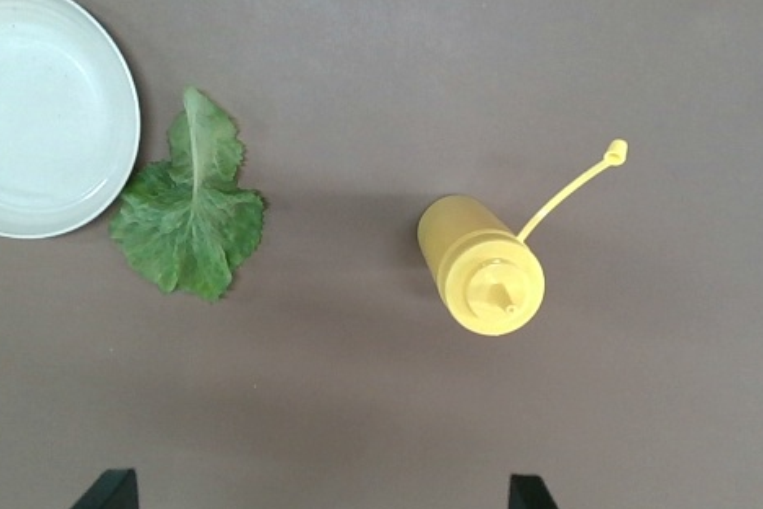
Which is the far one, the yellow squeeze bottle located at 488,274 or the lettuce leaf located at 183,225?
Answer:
The lettuce leaf.
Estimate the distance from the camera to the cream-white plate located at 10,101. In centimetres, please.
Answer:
~50.0 centimetres.
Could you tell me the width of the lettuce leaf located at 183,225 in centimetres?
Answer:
~11.1 centimetres.
